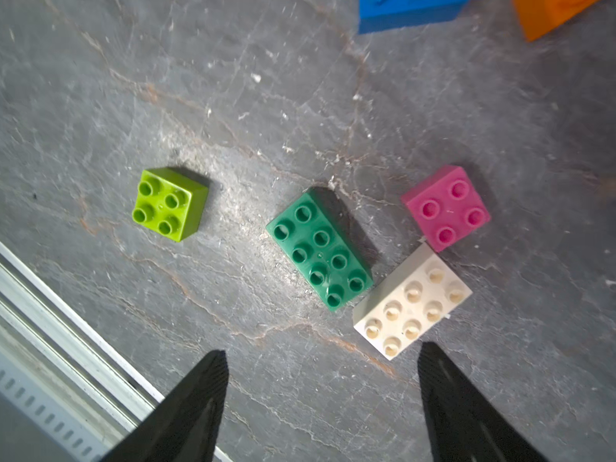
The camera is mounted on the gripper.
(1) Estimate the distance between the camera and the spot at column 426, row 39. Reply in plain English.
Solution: Roughly 13.1 cm from the viewpoint.
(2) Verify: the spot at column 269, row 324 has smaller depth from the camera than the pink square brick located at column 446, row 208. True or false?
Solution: False
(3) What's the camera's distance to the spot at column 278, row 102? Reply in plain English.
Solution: The depth is 14.9 cm.
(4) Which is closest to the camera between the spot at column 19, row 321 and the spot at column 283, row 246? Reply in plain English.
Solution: Closer: the spot at column 283, row 246
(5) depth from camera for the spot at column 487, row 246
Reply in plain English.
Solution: The spot at column 487, row 246 sits about 15.4 cm away.
